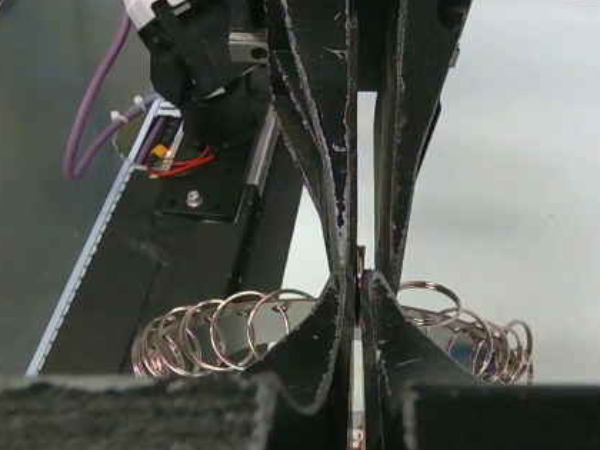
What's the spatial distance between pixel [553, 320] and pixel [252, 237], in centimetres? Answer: 25.1cm
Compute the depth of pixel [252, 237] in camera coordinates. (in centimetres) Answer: 48.3cm
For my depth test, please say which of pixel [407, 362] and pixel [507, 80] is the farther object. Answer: pixel [507, 80]
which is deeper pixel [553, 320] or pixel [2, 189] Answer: pixel [2, 189]
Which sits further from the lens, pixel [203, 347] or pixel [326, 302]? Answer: pixel [203, 347]
